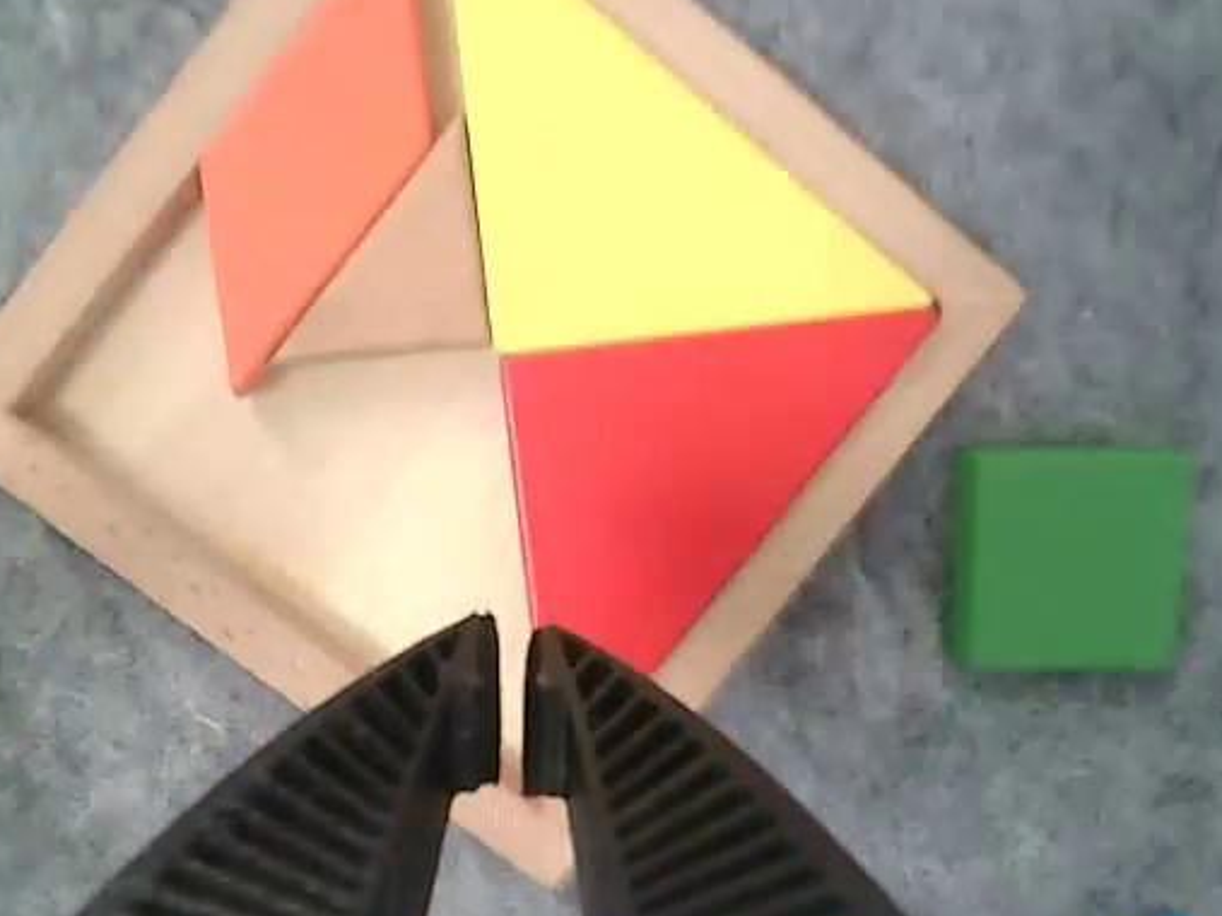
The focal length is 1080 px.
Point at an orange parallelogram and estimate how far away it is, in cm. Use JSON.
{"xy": [316, 143], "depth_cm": 16.3}
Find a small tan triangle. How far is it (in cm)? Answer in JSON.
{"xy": [389, 288], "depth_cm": 16.6}
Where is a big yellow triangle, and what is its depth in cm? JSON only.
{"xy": [630, 191], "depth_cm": 16.5}
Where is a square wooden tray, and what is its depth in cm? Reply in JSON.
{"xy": [148, 541], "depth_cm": 16.9}
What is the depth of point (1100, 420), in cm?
18.1
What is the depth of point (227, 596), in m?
0.170
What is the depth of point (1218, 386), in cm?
18.1
